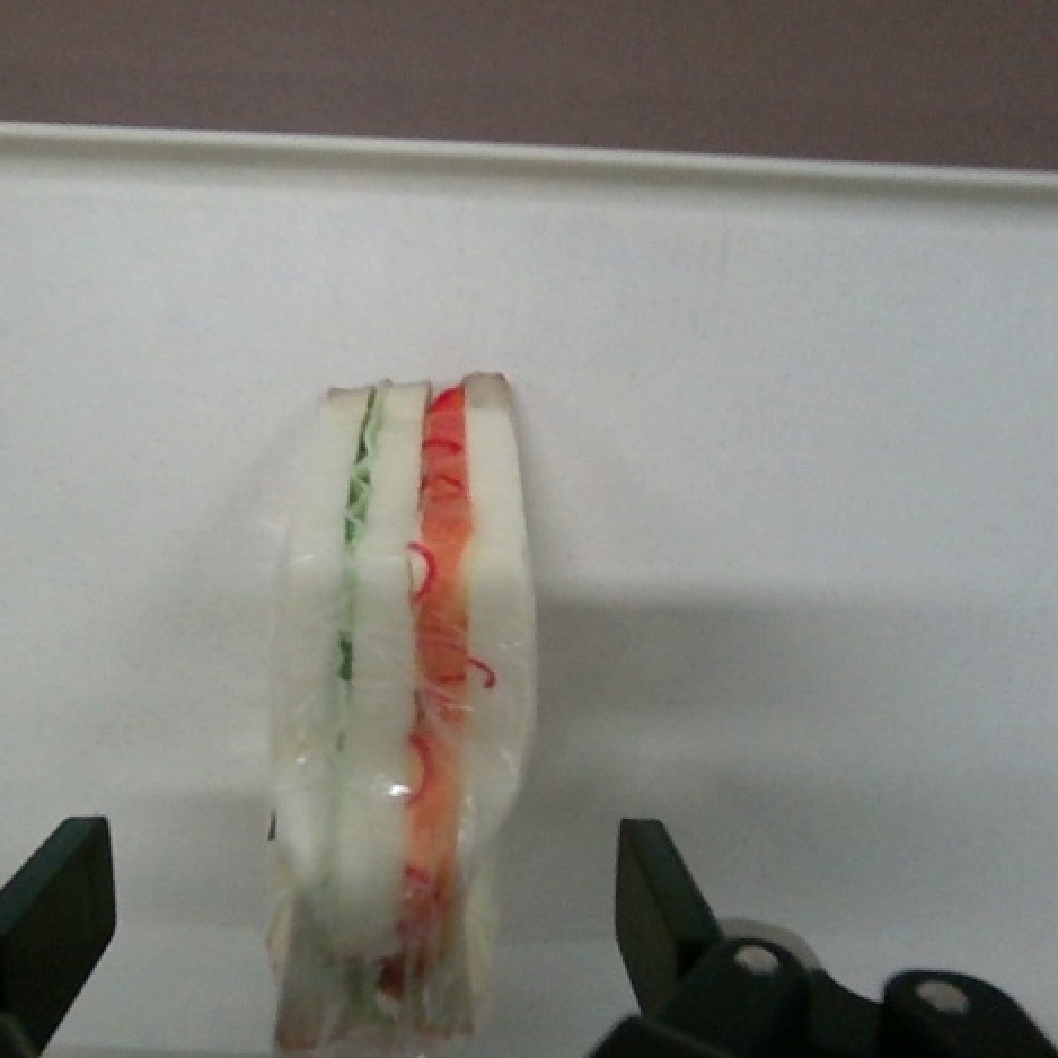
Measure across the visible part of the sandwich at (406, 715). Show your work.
Physical size ≈ 4.9 cm
Edge pixels: (271, 715), (535, 715)
Apparent size = 535 - 271 = 264 px
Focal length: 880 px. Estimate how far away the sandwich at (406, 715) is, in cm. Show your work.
Distance = focal length × physical size / apparent size = 880 × 4.9 / 264 = 16.3 cm
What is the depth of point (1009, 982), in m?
0.243
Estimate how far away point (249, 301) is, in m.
0.222
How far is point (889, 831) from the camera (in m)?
0.238
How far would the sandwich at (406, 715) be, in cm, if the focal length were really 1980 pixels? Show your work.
Distance = focal length × physical size / apparent size = 1980 × 4.9 / 264 = 36.8 cm
